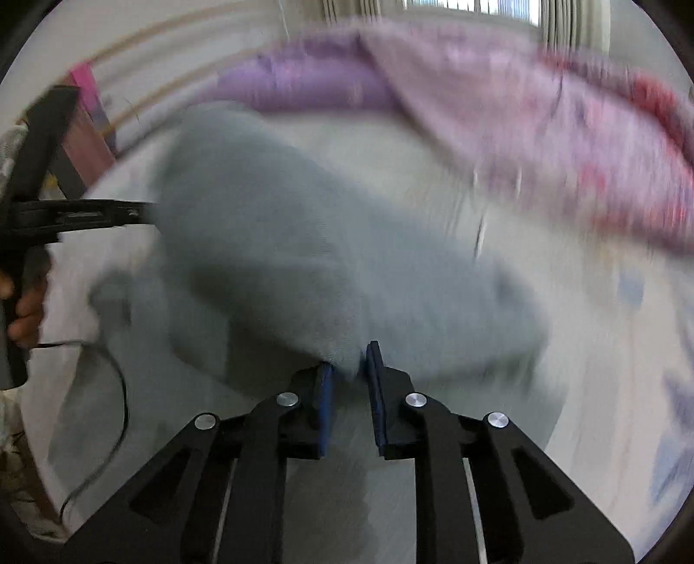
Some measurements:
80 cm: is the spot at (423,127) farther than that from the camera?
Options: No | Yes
No
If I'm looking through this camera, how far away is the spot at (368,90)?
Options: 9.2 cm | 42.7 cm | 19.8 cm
42.7 cm
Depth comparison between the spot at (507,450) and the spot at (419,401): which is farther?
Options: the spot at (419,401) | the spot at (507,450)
the spot at (419,401)
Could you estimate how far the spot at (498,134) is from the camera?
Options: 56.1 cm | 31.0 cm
31.0 cm
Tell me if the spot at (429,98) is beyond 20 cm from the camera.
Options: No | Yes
Yes
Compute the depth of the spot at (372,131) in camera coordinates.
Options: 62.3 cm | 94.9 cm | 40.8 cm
40.8 cm
